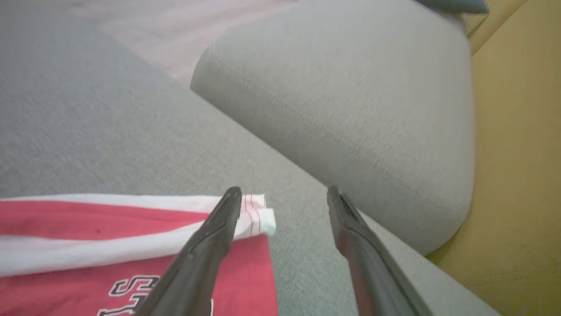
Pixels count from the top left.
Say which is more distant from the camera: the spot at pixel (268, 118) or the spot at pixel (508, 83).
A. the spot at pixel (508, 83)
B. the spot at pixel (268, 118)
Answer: A
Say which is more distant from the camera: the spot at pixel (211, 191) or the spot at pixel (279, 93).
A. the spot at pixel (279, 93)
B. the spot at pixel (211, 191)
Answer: A
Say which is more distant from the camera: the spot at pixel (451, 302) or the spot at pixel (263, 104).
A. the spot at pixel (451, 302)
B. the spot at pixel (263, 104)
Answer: B
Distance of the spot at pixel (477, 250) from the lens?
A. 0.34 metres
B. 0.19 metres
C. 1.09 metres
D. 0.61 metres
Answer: A
